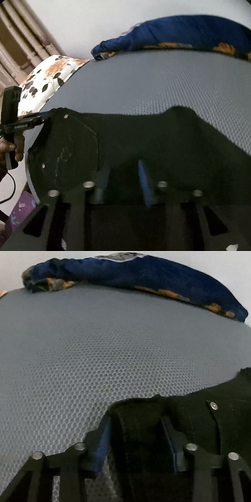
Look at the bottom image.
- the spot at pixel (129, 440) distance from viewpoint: 105 millimetres
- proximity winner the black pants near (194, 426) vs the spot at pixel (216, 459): The spot at pixel (216, 459)
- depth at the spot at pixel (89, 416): 157 millimetres
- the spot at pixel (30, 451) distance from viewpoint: 120 millimetres
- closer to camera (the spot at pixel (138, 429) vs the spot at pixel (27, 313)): The spot at pixel (138, 429)
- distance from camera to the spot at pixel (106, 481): 116 millimetres
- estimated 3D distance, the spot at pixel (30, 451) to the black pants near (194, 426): 172 millimetres
